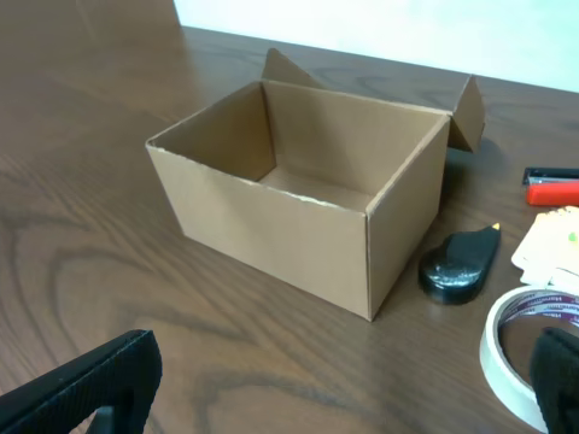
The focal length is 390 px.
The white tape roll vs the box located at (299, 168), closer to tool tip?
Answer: The white tape roll
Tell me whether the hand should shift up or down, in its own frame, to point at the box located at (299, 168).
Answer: Down
